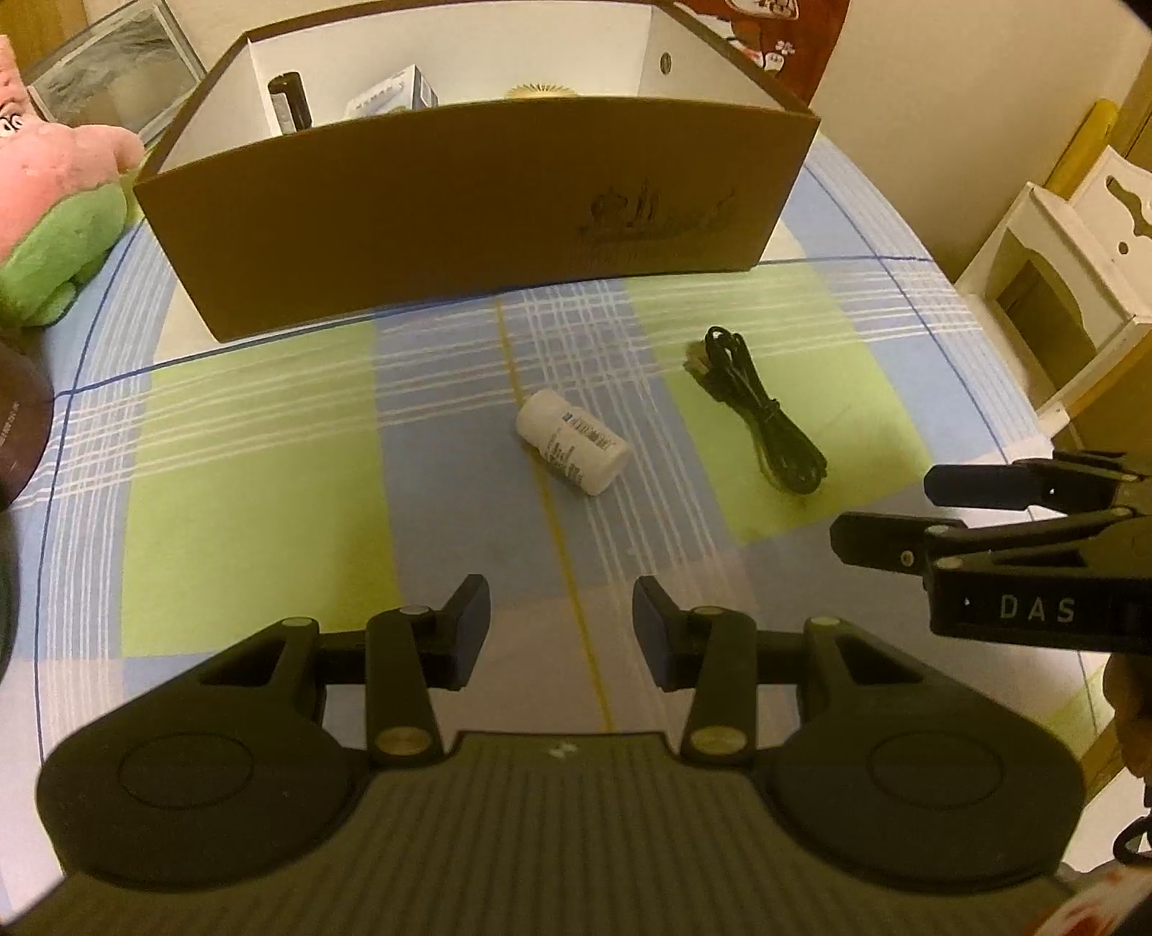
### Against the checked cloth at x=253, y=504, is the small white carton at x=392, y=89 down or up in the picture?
up

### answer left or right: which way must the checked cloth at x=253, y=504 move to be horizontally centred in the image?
right

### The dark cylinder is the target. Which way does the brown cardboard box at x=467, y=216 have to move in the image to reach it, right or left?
left

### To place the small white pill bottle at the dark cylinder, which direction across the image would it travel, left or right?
left

